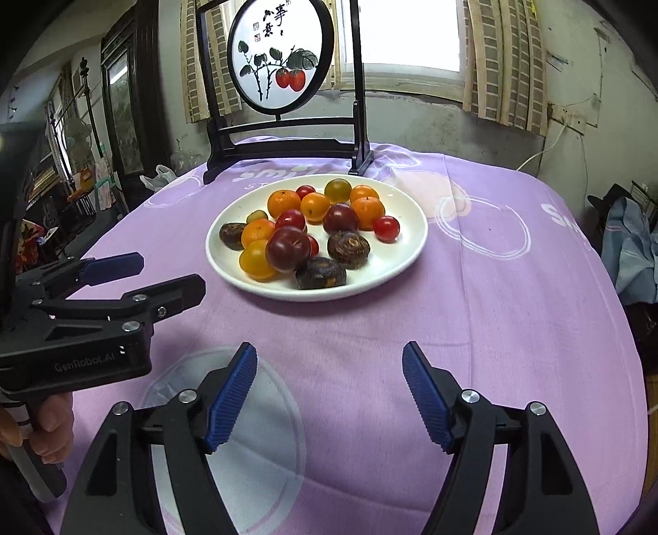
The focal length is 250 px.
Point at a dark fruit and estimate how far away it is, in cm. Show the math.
Pixel: (348, 247)
Edges: (330, 236), (366, 260)
Apparent span = √((366 − 330)² + (260 − 236)²) = 43 px
Real span ≈ 4.2 cm
Distance = focal length × real span ÷ apparent span = 250 × 4.2 ÷ 43 = 24.4 cm
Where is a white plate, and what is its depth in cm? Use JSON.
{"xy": [389, 259], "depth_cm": 25.9}
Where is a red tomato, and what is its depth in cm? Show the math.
Pixel: (387, 227)
Edges: (373, 229), (399, 229)
Apparent span = 399 − 373 = 26 px
Real span ≈ 3.0 cm
Distance = focal length × real span ÷ apparent span = 250 × 3.0 ÷ 26 = 28.8 cm
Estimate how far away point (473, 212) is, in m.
0.32
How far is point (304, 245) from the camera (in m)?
0.21
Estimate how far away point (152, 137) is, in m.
1.07
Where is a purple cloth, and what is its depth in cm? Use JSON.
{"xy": [508, 299], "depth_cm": 21.0}
